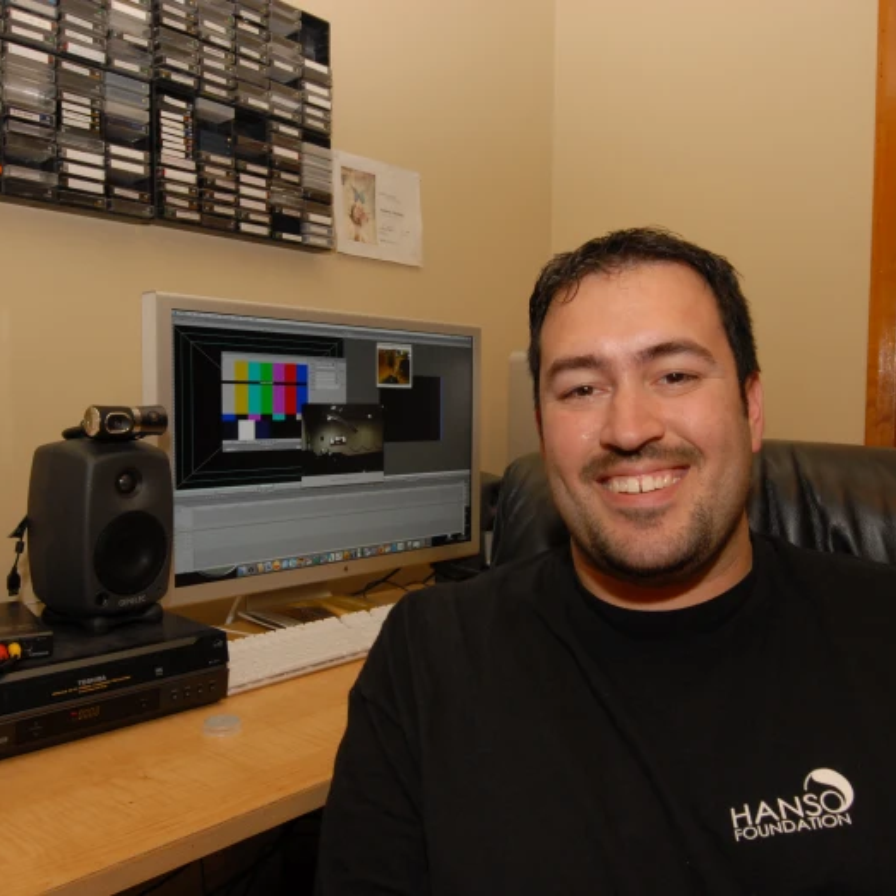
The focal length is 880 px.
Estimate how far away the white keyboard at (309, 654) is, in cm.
134.6
